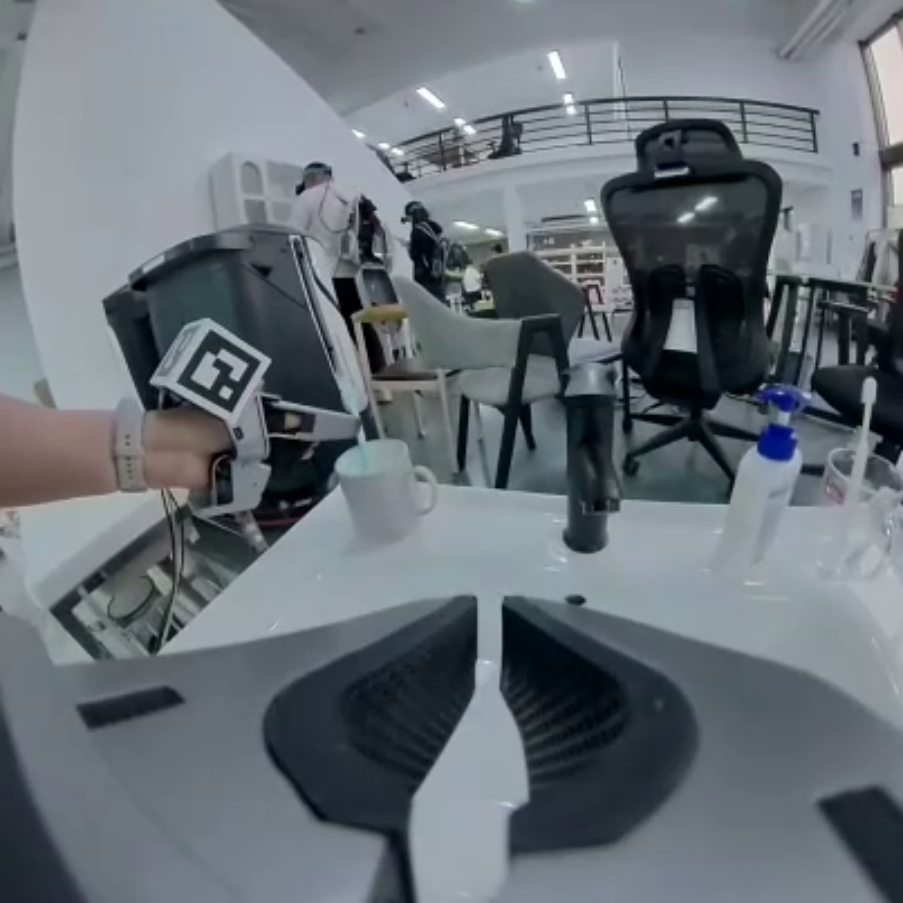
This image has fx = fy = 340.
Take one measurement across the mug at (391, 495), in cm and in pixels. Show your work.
Real span ≈ 10.8 cm
Edge pixels: (371, 441), (406, 533)
Span in pixels = √((406 − 371)² + (533 − 441)²) = 98 px
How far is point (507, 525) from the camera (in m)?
0.36
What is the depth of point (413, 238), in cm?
293.2
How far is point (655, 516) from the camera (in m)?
0.33
